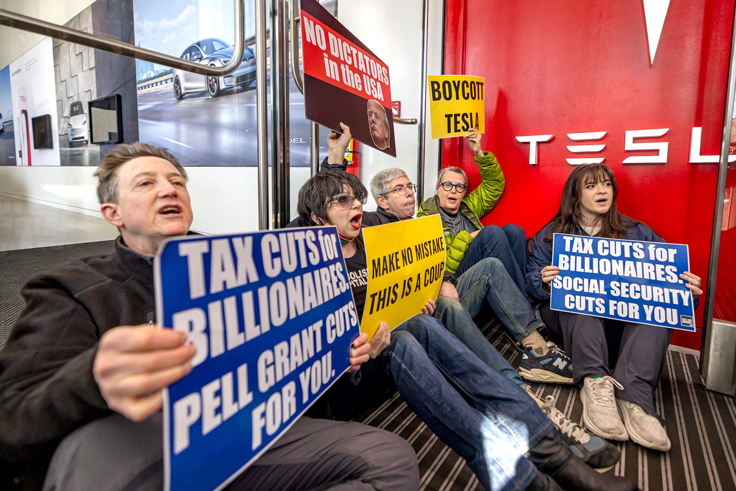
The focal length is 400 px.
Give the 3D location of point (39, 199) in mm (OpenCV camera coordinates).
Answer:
(-1348, -189, 1625)

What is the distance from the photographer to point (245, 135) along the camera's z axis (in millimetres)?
2309

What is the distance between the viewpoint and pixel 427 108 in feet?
10.4

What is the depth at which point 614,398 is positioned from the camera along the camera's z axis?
56.7 inches

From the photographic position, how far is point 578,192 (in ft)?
6.64

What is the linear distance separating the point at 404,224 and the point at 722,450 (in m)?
1.28

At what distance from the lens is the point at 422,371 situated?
1.08 m

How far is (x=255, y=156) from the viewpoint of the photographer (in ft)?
7.03

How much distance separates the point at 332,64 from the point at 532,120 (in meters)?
1.49

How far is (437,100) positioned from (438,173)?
54 centimetres

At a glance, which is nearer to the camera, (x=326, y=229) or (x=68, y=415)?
(x=68, y=415)

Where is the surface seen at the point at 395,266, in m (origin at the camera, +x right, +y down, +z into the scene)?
(0.09, 0.07, 1.22)

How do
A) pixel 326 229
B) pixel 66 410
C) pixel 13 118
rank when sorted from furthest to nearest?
pixel 13 118
pixel 326 229
pixel 66 410

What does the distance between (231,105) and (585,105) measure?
2.12 meters

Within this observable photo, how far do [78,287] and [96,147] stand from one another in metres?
0.81

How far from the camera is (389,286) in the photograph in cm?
119

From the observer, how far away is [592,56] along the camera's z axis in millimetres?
2314

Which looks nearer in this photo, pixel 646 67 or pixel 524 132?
pixel 646 67

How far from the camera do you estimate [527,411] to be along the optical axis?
1095mm

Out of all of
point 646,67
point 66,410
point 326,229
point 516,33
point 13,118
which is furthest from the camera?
point 516,33

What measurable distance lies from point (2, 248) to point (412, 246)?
201 cm

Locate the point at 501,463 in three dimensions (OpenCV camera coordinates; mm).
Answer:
(338, 550, 1001)

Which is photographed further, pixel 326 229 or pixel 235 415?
pixel 326 229
